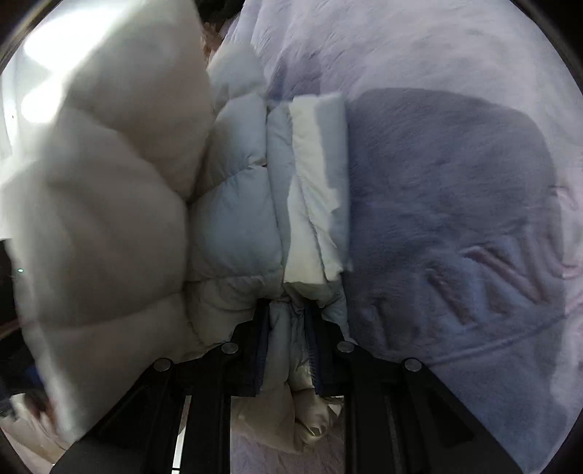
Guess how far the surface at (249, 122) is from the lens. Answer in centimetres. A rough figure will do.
9 centimetres from the camera.
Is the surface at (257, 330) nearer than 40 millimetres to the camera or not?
No.
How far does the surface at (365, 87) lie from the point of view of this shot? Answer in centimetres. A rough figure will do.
Roughly 7 centimetres.
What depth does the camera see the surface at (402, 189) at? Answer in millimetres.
67 millimetres, roughly.
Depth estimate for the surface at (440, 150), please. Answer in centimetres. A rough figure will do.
It's roughly 5 centimetres from the lens.
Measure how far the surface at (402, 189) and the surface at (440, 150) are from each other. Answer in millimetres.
Approximately 20 millimetres.
